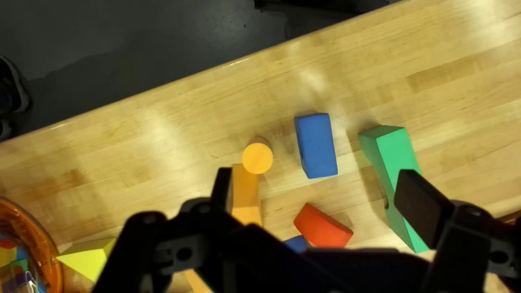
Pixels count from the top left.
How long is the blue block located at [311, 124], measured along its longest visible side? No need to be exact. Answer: 8 cm.
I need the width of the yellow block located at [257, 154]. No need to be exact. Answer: 4 cm.
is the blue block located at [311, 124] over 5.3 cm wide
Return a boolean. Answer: False
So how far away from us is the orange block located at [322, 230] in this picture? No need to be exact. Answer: 40 cm.
